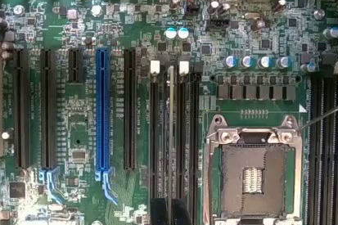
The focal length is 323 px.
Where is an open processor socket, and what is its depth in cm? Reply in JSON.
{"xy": [252, 175], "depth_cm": 24.9}
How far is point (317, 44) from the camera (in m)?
0.247
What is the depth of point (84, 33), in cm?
24.4
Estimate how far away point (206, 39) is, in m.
0.246
